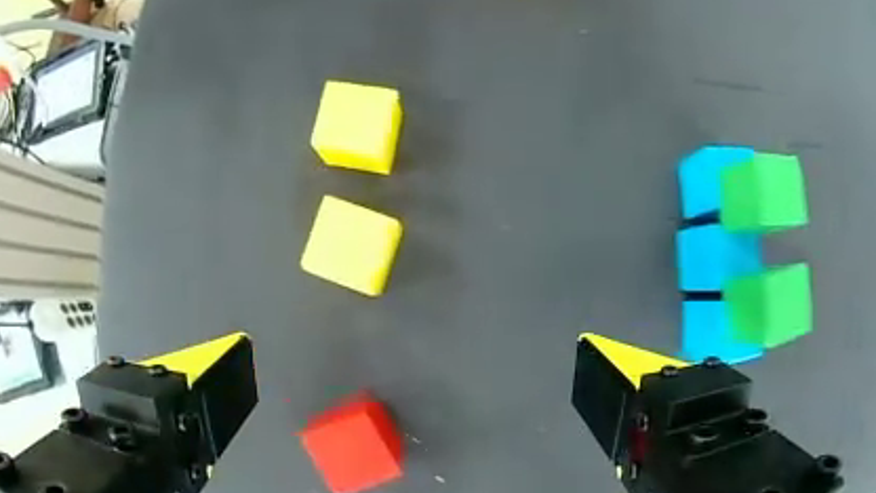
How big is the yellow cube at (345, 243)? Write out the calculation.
Actual span ≈ 3.4 cm
Edge pixels: (310, 231), (393, 261)
Span in pixels = √((393 - 310)² + (261 - 231)²) = 88 px
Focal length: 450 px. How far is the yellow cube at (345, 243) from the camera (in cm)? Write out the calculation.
Depth = focal length × actual span / span in pixels = 450 × 3.4 / 88 = 17.4 cm
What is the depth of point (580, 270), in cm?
19.2
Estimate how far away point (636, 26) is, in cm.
22.0
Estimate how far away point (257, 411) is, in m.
0.178
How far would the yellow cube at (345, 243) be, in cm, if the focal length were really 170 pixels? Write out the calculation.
Depth = focal length × actual span / span in pixels = 170 × 3.4 / 88 = 6.6 cm
